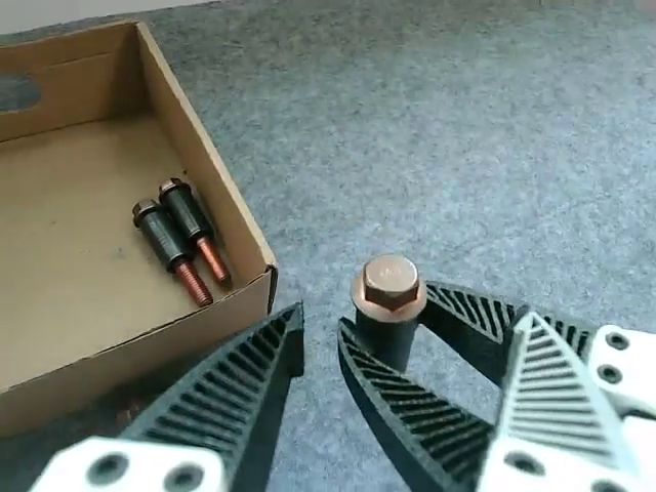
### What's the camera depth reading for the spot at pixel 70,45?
Approx. 25.4 cm.

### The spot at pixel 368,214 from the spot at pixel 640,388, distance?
Approx. 21.5 cm.

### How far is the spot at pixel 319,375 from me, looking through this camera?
Approx. 24.6 cm.

